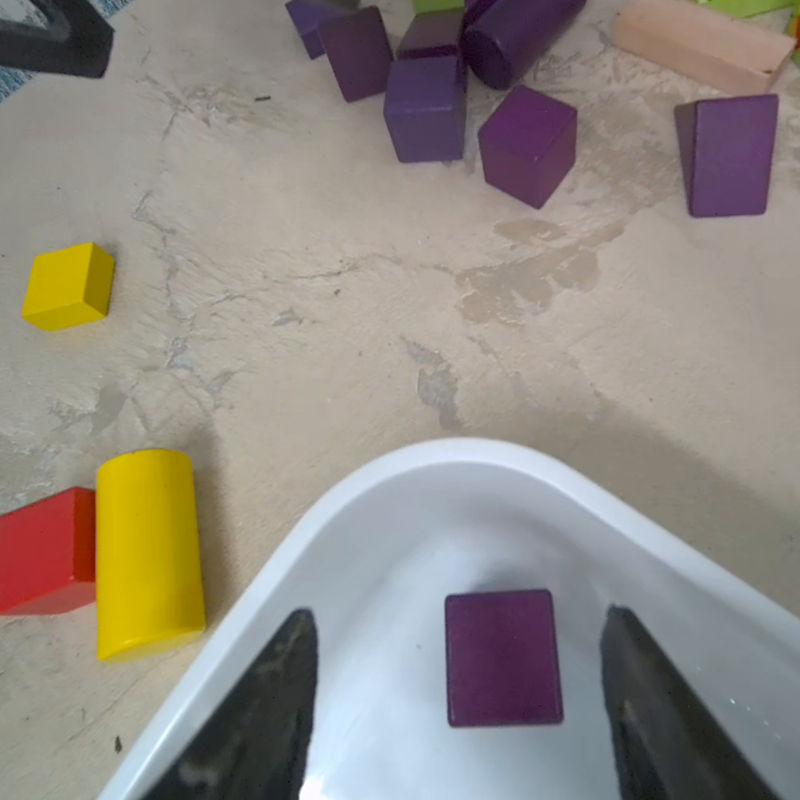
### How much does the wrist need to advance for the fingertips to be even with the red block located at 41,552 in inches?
2.5

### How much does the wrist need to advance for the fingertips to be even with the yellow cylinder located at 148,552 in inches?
2.4

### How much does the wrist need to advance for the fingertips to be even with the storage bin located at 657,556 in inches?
0.8

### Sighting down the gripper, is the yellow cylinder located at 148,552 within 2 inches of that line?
no

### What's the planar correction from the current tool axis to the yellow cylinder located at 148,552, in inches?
left by 3.9, down by 1.7

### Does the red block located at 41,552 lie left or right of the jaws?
left

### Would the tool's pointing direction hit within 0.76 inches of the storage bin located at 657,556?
no

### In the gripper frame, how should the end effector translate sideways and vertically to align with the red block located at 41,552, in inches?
left by 5.3, down by 1.8

